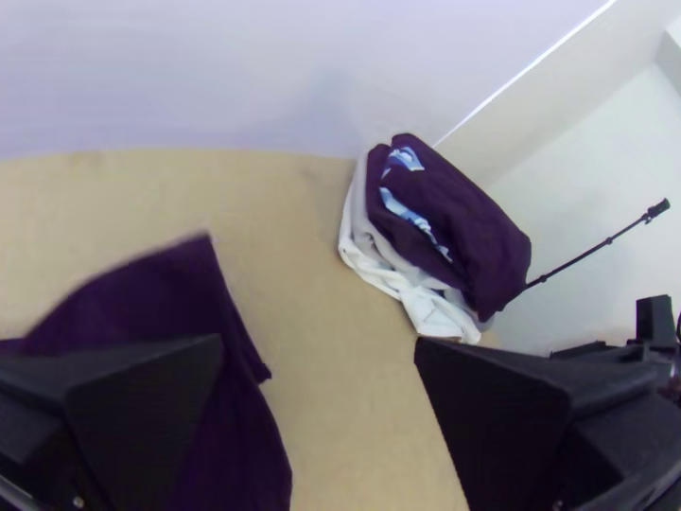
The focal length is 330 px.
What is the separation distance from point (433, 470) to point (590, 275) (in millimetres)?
1638

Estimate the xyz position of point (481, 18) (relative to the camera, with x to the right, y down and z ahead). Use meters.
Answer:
(0.296, -0.478, 0.486)

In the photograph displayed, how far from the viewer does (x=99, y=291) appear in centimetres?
22.1

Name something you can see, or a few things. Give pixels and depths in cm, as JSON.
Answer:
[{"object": "shirt", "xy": [141, 294], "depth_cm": 24.5}]

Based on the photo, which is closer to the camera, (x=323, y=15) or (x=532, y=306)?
(x=323, y=15)

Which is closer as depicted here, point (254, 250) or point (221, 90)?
point (254, 250)

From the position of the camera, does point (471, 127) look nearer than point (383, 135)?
No

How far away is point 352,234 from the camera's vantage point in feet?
1.385

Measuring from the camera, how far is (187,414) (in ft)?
0.243

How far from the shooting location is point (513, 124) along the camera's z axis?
1052mm

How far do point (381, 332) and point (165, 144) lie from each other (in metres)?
0.441

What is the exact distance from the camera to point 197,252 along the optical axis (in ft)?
0.984

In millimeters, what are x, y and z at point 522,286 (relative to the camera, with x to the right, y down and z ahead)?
(293, 47, 464)

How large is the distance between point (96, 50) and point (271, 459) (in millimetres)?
487

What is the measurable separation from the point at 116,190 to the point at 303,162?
0.279 metres

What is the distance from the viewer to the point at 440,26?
481 millimetres

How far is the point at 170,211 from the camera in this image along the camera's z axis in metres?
0.304

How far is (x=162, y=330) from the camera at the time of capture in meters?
0.236
